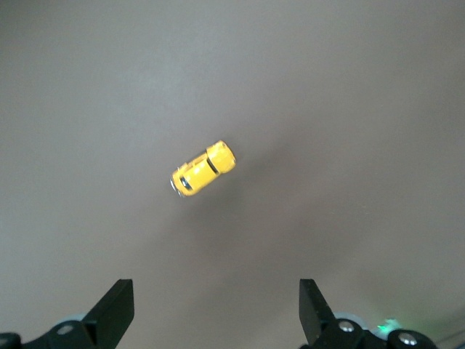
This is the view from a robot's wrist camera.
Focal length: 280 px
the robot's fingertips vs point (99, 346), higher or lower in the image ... Higher.
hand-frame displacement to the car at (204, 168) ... 1.5 inches left, 2.1 inches up and 11.1 inches forward.
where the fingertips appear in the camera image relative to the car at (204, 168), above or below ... Below.
